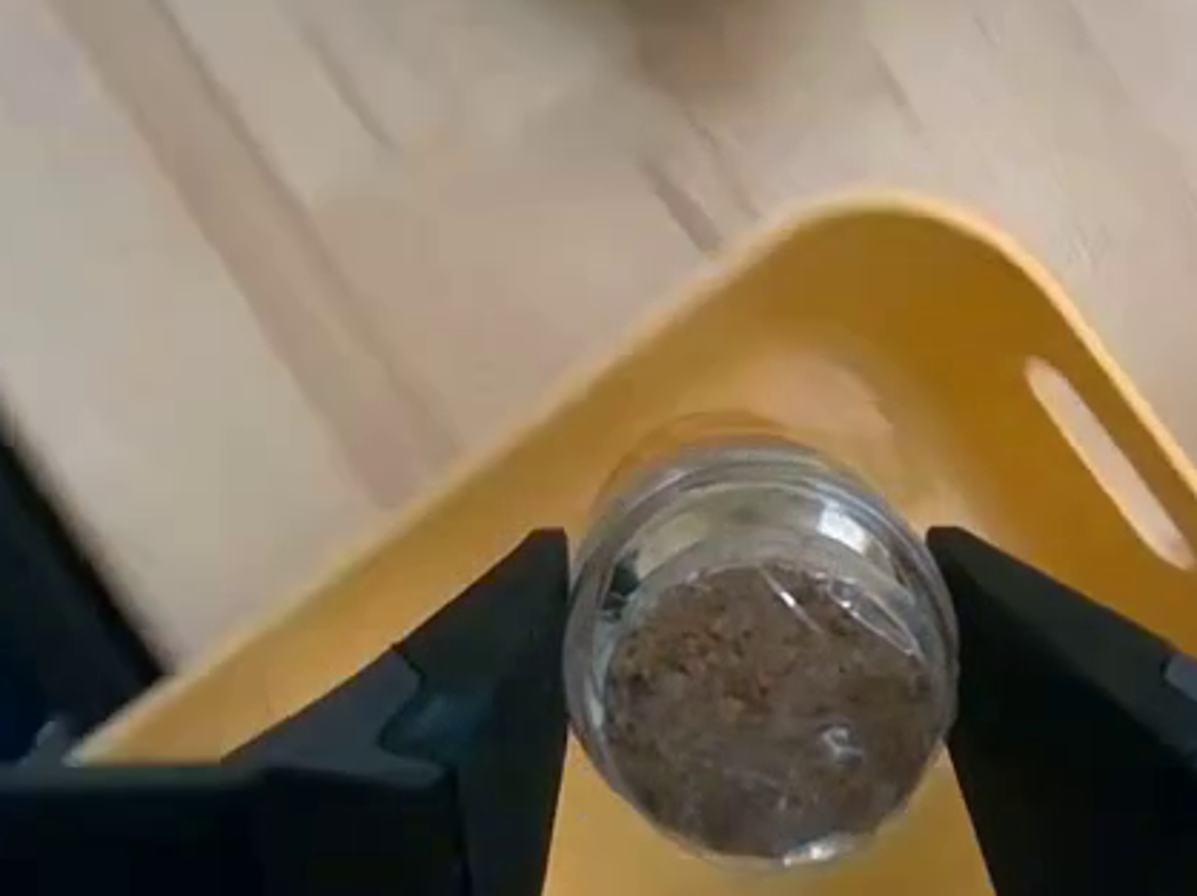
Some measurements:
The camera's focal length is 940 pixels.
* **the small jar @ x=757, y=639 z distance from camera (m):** 0.082
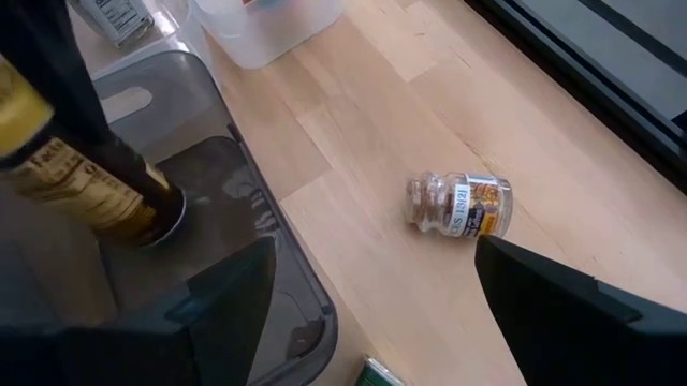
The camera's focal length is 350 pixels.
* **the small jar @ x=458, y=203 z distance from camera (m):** 0.211
